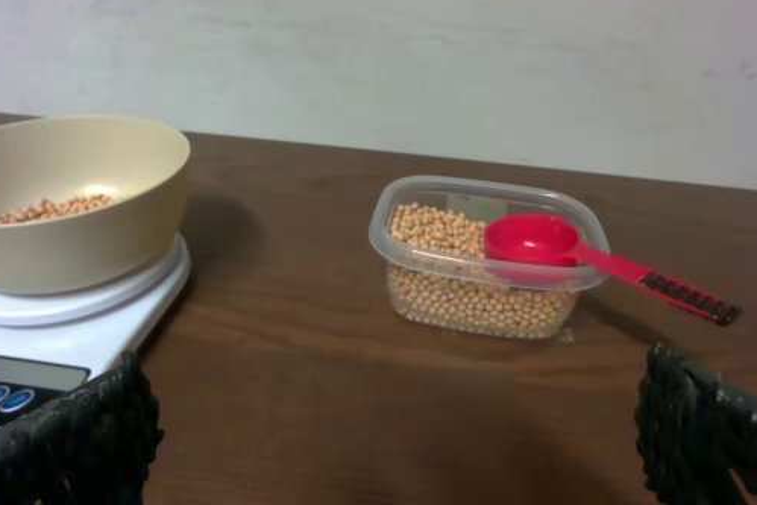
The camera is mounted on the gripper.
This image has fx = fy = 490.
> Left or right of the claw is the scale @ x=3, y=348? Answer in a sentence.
The side of the gripper that the scale @ x=3, y=348 is on is the left.
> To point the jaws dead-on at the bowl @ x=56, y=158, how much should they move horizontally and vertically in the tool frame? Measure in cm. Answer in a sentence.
The alignment correction needed for the bowl @ x=56, y=158 in the gripper's own frame is 25.9 centimeters to the left and 3.6 centimeters down.
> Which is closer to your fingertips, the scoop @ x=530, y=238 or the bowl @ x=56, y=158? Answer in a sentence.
Of the scoop @ x=530, y=238 and the bowl @ x=56, y=158, the one closer to the gripper's fingertips is the scoop.
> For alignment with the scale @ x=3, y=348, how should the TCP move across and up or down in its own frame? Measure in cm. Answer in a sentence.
The in-plane displacement from the gripper axis to the scale @ x=3, y=348 amounts to 22.8 centimeters to the left and 11.3 centimeters down.
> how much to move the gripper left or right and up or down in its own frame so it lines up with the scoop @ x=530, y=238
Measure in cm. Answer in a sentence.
In the tool frame, pointing the fingers straight at the scoop @ x=530, y=238 calls for a shift of 10.1 centimeters to the right and 8.3 centimeters down.
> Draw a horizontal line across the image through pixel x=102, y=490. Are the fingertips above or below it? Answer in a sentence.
In the image, the fingertips are above pixel x=102, y=490.
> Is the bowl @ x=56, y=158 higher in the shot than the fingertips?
Yes.
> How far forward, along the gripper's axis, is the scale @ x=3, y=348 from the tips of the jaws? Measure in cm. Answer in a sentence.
Along the gripper's pointing direction, the scale @ x=3, y=348 lies ahead of the fingertips by 16.0 centimeters.
